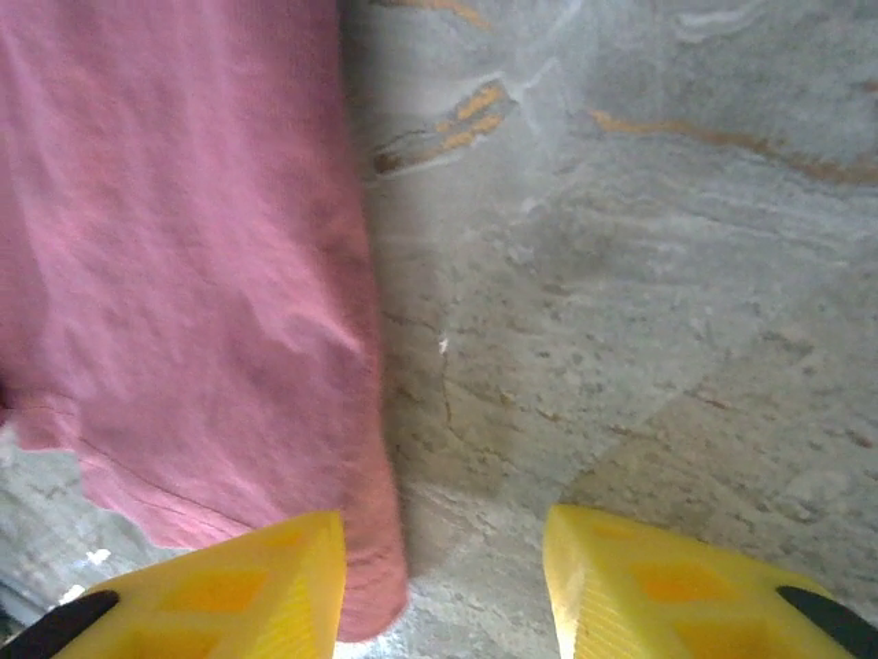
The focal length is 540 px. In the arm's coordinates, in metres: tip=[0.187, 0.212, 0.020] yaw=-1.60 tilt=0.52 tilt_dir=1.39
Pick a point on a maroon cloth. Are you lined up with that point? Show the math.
Maroon cloth: pixel (190, 319)
Where the gripper would land: (467, 506)
Offset right in the picture ≈ -0.064 m
Offset up in the picture ≈ 0.029 m
Picture right, in the arm's axes = (cos(yaw), sin(yaw)) = (cos(-1.60), sin(-1.60)) = (-0.029, -1.000)
Picture up, in the arm's axes = (-sin(yaw), cos(yaw)) = (1.000, -0.029)
Move = offset right × picture right + offset up × picture up = -0.064 × (-0.029, -1.000) + 0.029 × (1.000, -0.029) = (0.031, 0.063) m
Goal = tip + move = (0.187, 0.212) + (0.031, 0.063) = (0.218, 0.275) m
Distance to move = √(0.031² + 0.063²) = 0.070 m
Lined up (within 0.02 m)? 0.070 ≥ 0.02, so no
